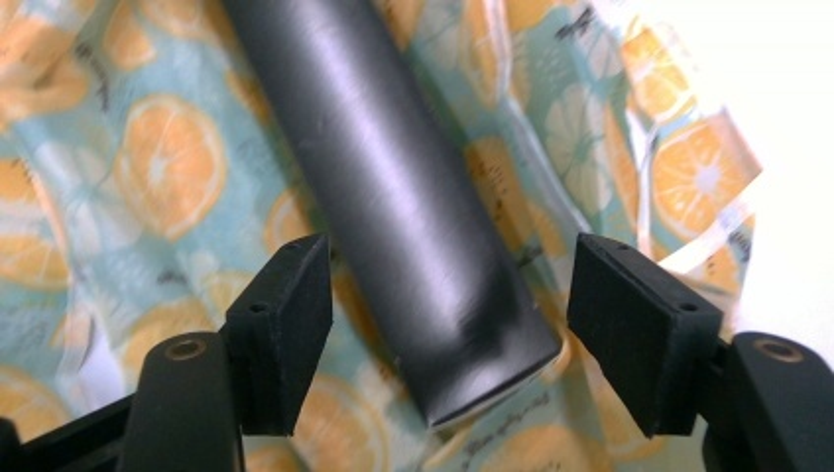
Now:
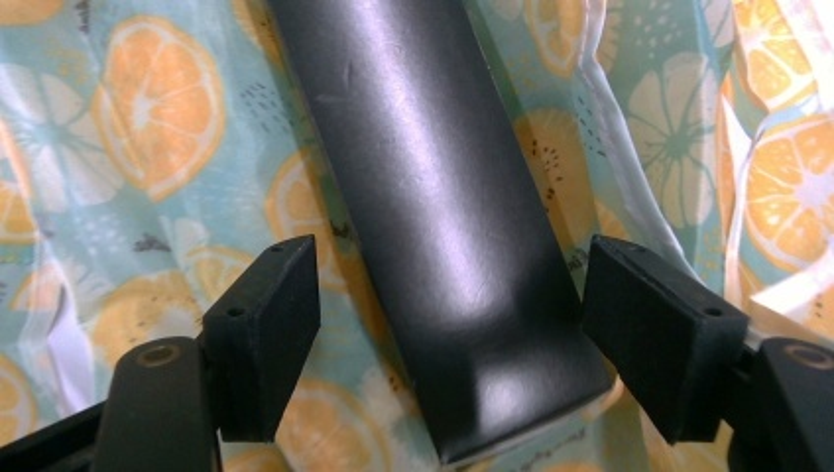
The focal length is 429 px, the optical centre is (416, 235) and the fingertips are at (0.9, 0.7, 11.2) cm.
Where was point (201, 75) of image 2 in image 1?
[205, 136]
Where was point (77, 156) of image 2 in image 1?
[106, 210]
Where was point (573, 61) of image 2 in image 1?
[494, 98]
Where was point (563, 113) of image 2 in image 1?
[499, 137]
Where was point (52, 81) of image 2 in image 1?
[84, 153]
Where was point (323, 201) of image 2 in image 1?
[311, 228]
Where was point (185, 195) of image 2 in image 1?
[197, 232]
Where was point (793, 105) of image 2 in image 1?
[683, 114]
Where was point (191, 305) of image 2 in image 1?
[207, 325]
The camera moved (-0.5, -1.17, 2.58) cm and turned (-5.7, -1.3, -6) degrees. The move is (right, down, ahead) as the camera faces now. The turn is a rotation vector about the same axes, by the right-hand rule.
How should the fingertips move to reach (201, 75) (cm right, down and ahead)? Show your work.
In image 1: (205, 136)
Lens distortion: small
With the camera's turn undone = (205, 136) rotated by (5.7, 1.3, 6) degrees = (225, 69)
Disparity in x = 225 − 201 = 24 px
Pixels from centre = 225 − 416 = -191 px
Depth = (focal length × move right − pixels from centre × move ahead) / disparity = (429 × (-0.5) − (-191) × 2.58) / 24 = (-214.5 − (-492.78)) / 24 = 278.28 / 24 = 11.6 cm
Right of the camera = (x − centre x) × depth / focal length = (201 − 416) × 11.6 / 429 = -5.8 cm
Down from the camera = (y − centre y) × depth / focal length = (75 − 235) × 11.6 / 429 = -4.3 cm
From the fingertips = (right, down, depth) − fingertips = (-5.8, -4.3, 11.6) − (0.9, 0.7, 11.2) = (-6.7, -5.0, 0.4) cm
Would the fingertips close on that exact spot? no
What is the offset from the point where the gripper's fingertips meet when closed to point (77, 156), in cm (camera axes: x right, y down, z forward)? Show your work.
In image 1: (106, 210)
Lens distortion: small
With the camera's turn undone = (106, 210) rotated by (5.7, 1.3, 6) degrees = (123, 136)
Disparity in x = 123 − 77 = 46 px
Pixels from centre = 123 − 416 = -293 px
Depth = (focal length × move right − pixels from centre × move ahead) / disparity = (429 × (-0.5) − (-293) × 2.58) / 46 = (-214.5 − (-755.94)) / 46 = 541.44 / 46 = 11.8 cm
Right of the camera = (x − centre x) × depth / focal length = (77 − 416) × 11.8 / 429 = -9.3 cm
Down from the camera = (y − centre y) × depth / focal length = (156 − 235) × 11.8 / 429 = -2.2 cm
From the fingertips = (right, down, depth) − fingertips = (-9.3, -2.2, 11.8) − (0.9, 0.7, 11.2) = (-10.2, -2.9, 0.6) cm
Would the fingertips close on that exact spot? no
